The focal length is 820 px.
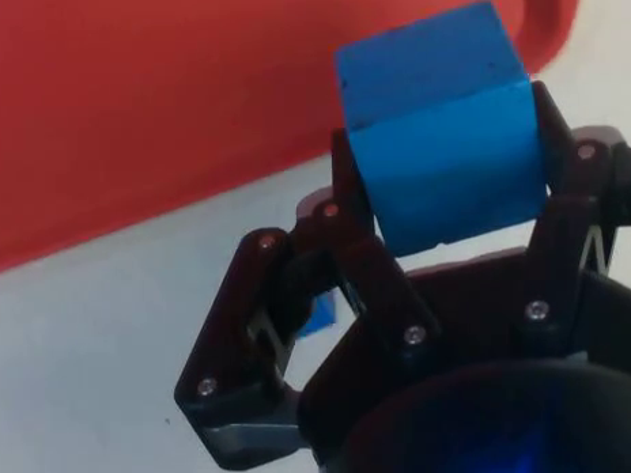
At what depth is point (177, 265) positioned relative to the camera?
16.61 inches

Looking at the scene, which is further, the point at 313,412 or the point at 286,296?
the point at 286,296

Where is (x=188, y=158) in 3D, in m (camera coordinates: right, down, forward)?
(-0.059, -0.036, 0.384)

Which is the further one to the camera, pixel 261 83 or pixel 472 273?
pixel 261 83

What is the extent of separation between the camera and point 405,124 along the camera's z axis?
194 mm

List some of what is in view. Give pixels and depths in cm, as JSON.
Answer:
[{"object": "red tray", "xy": [166, 60], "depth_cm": 35.7}, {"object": "large blue block", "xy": [445, 127], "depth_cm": 19.5}]

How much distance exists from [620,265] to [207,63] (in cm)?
23.7

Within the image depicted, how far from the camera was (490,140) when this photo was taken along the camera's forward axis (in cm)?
19.7

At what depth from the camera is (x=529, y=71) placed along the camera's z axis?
0.350 meters

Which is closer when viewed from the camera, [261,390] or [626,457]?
[626,457]

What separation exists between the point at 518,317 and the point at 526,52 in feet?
0.792

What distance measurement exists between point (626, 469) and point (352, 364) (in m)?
0.054

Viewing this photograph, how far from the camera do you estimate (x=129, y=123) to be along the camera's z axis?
37.3 centimetres

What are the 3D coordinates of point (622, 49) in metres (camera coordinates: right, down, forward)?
(0.135, -0.082, 0.366)

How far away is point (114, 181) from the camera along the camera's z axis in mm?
390

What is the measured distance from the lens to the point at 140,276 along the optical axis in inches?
16.73

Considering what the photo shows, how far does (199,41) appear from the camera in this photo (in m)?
0.353

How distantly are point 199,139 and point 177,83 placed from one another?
28mm
